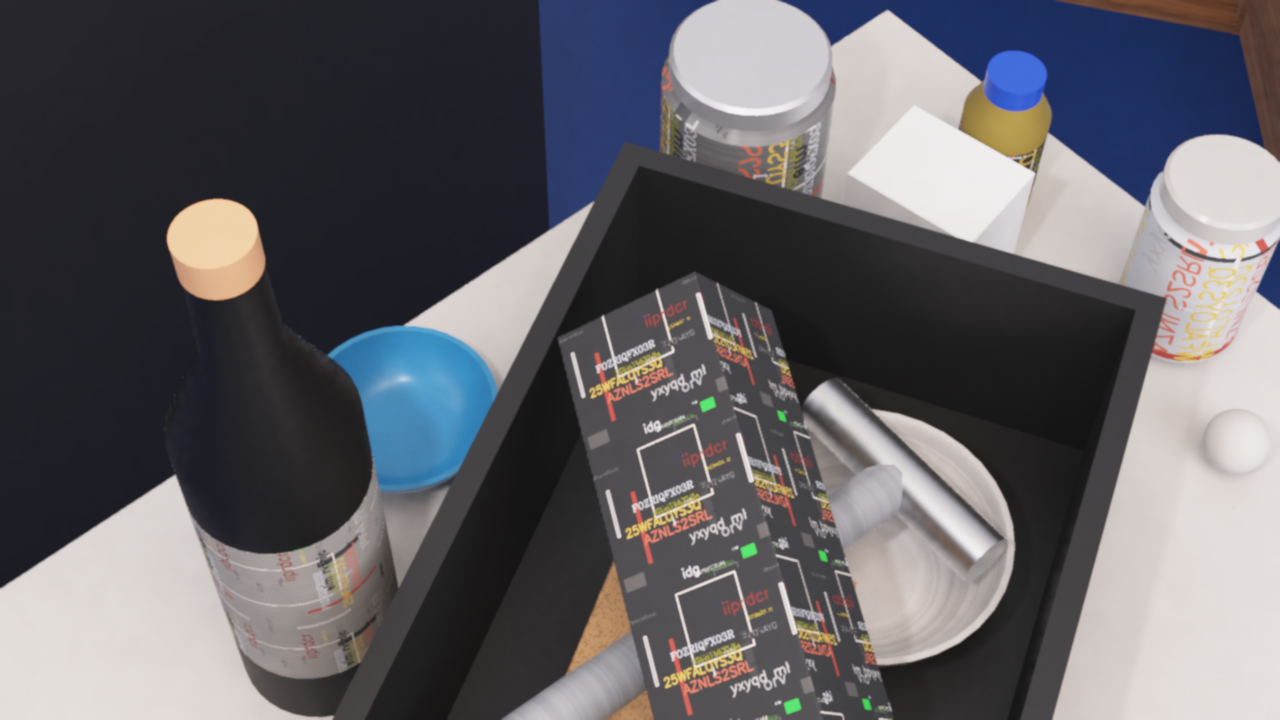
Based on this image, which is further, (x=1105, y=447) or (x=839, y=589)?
(x=1105, y=447)

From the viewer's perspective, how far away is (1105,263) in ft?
3.36

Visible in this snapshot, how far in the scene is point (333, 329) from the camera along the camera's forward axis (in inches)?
63.19

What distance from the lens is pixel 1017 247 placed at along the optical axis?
103.0 centimetres

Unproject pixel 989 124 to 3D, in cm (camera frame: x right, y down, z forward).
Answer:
(17.9, -12.1, 98.4)

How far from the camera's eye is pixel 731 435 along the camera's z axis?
74.2 cm

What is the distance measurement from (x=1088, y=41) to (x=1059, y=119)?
0.403ft

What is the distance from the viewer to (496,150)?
159.8cm

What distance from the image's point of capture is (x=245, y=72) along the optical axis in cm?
132.9

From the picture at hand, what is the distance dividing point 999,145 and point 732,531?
0.34 meters

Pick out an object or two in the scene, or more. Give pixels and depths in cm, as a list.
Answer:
- jar [1206,242]: 90.9 cm

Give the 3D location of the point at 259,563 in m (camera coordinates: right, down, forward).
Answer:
(-0.149, 0.080, 0.753)

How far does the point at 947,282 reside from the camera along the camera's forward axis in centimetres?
88.8

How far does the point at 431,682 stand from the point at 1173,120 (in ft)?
4.65

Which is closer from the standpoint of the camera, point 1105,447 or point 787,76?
point 1105,447

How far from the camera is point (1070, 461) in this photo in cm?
94.8

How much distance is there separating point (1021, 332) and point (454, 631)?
0.975 feet

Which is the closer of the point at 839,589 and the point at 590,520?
the point at 839,589
